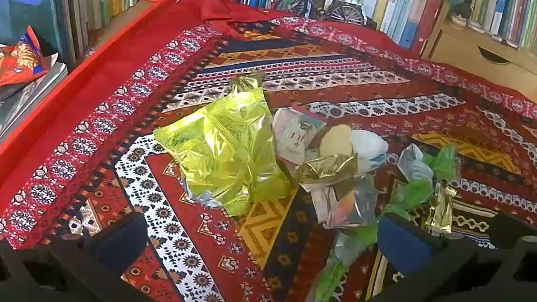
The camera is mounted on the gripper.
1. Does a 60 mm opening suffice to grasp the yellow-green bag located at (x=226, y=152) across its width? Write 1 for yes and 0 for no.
0
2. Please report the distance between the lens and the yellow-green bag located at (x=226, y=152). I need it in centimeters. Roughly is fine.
roughly 37 cm
